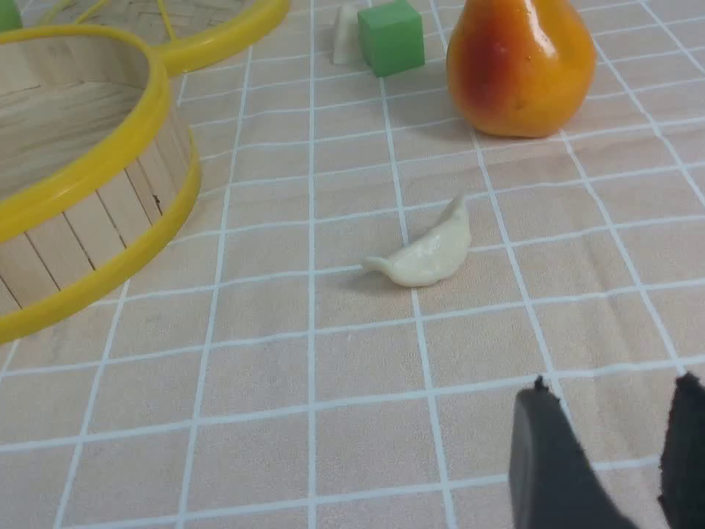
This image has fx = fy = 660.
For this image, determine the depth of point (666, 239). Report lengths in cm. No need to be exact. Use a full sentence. In camera coordinates, point (666, 239) has a depth of 31 centimeters.
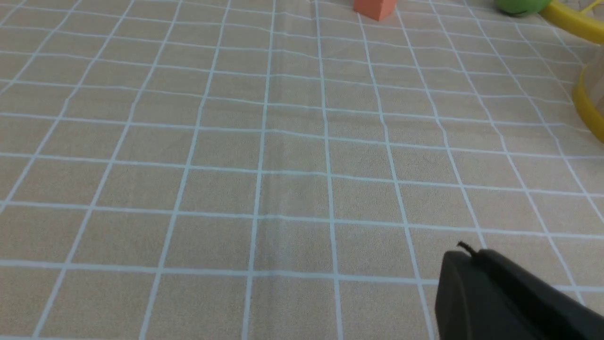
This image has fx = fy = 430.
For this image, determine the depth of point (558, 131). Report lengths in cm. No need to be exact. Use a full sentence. In camera coordinates, point (558, 131) has a depth of 38 centimeters.
